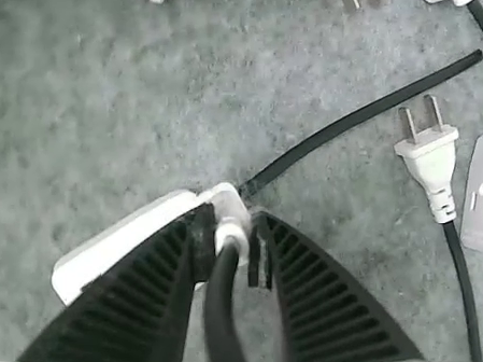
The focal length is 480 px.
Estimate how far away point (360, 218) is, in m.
0.195
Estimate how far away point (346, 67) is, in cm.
19.3
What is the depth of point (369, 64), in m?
0.196
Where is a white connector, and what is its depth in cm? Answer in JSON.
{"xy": [426, 151], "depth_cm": 19.2}
